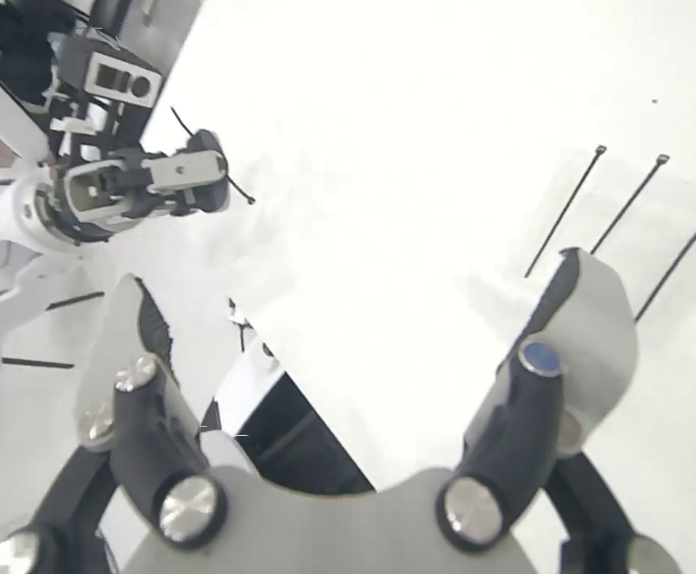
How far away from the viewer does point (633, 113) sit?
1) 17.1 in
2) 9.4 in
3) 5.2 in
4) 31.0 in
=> 2
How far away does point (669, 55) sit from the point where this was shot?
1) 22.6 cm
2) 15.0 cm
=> 1
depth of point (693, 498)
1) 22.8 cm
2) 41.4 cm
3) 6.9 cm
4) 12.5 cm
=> 1
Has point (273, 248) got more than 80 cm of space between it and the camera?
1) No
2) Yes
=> 1
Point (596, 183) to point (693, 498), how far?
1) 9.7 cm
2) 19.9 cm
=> 2
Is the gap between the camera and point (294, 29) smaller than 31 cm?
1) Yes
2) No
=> 2
